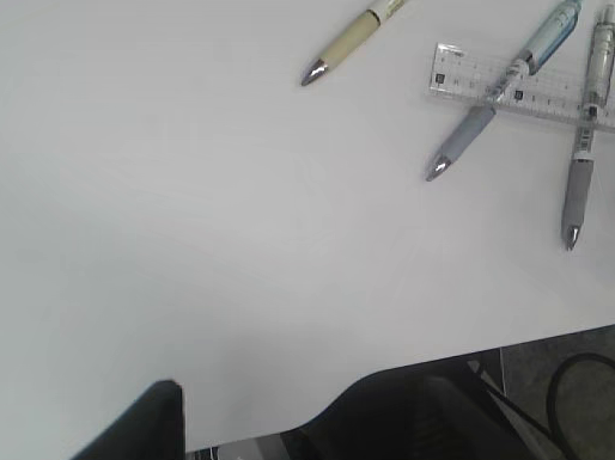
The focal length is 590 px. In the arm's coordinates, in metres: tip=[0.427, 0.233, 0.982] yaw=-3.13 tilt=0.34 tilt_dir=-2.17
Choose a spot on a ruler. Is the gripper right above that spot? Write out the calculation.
Ruler: pixel (463, 74)
Going straight down, the gripper lands at: (219, 289)
Error right in the image ~ 0.144 m
Error up in the image ~ 0.125 m
Image right, in the arm's axes = (cos(yaw), sin(yaw)) = (cos(-3.13), sin(-3.13)) = (-1.000, -0.012)
Image up, in the arm's axes = (-sin(yaw), cos(yaw)) = (0.012, -1.000)
Move = error right * image right + error up * image up = 0.144 * (-1.000, -0.012) + 0.125 * (0.012, -1.000) = (-0.142, -0.127) m
Target = tip + move = (0.427, 0.233) + (-0.142, -0.127) = (0.285, 0.106) m
Length of the move = sqrt((-0.142)**2 + (-0.127)**2) = 0.191 m
Lined up (within 0.02 m)? 0.191 >= 0.02, so no
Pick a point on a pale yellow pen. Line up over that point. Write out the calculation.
Pale yellow pen: pixel (335, 53)
Going straight down, the gripper lands at: (219, 289)
Error right in the image ~ 0.065 m
Error up in the image ~ 0.131 m
Image right, in the arm's axes = (cos(yaw), sin(yaw)) = (cos(-3.13), sin(-3.13)) = (-1.000, -0.012)
Image up, in the arm's axes = (-sin(yaw), cos(yaw)) = (0.012, -1.000)
Move = error right * image right + error up * image up = 0.065 * (-1.000, -0.012) + 0.131 * (0.012, -1.000) = (-0.063, -0.132) m
Target = tip + move = (0.427, 0.233) + (-0.063, -0.132) = (0.364, 0.101) m
Length of the move = sqrt((-0.063)**2 + (-0.132)**2) = 0.146 m
Lined up before the move (within 0.02 m)? 0.146 >= 0.02, so no
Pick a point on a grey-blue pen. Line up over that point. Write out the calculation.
Grey-blue pen: pixel (559, 24)
Going straight down, the gripper lands at: (219, 289)
Error right in the image ~ 0.203 m
Error up in the image ~ 0.156 m
Image right, in the arm's axes = (cos(yaw), sin(yaw)) = (cos(-3.13), sin(-3.13)) = (-1.000, -0.012)
Image up, in the arm's axes = (-sin(yaw), cos(yaw)) = (0.012, -1.000)
Move = error right * image right + error up * image up = 0.203 * (-1.000, -0.012) + 0.156 * (0.012, -1.000) = (-0.201, -0.158) m
Target = tip + move = (0.427, 0.233) + (-0.201, -0.158) = (0.226, 0.075) m
Length of the move = sqrt((-0.201)**2 + (-0.158)**2) = 0.256 m
Lined up before the move (within 0.02 m)? 0.256 >= 0.02, so no
